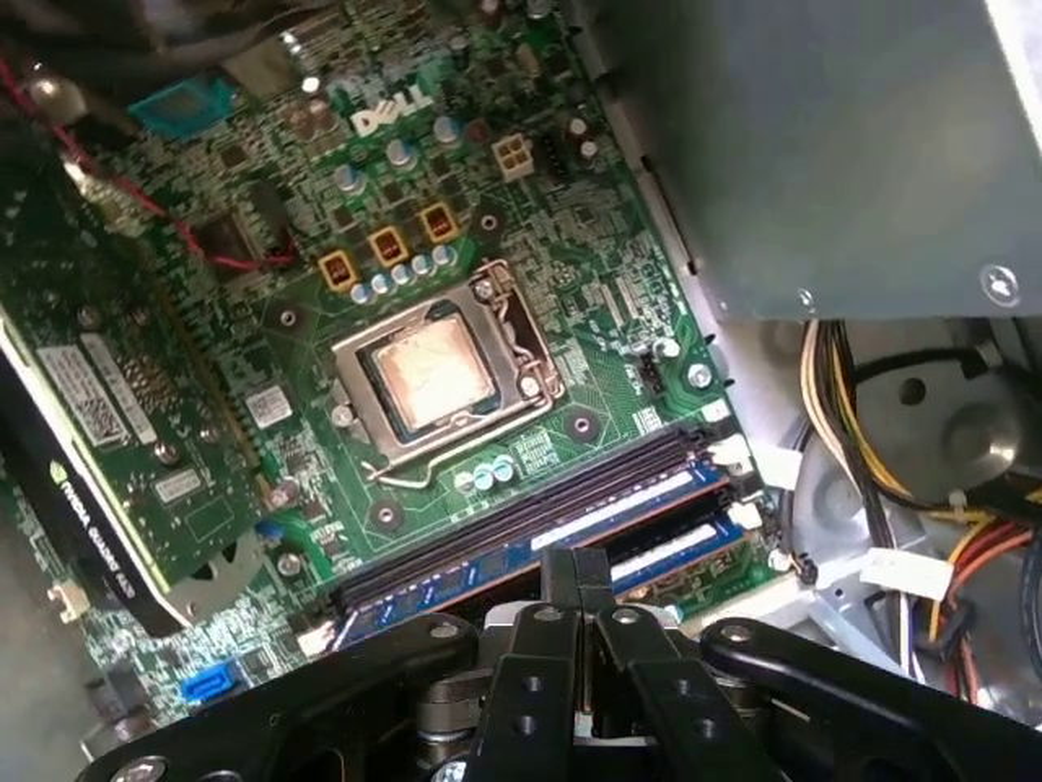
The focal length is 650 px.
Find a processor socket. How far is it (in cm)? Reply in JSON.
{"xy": [458, 370], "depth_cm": 21.4}
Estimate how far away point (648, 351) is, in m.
0.217
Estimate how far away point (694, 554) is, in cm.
19.7
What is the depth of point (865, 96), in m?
0.101
